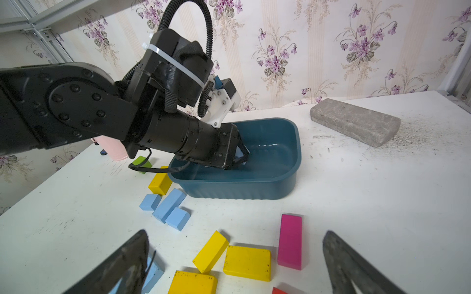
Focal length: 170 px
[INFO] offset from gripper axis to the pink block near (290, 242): right 7.1 cm / down 12.0 cm
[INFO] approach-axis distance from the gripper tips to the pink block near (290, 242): 8.3 cm
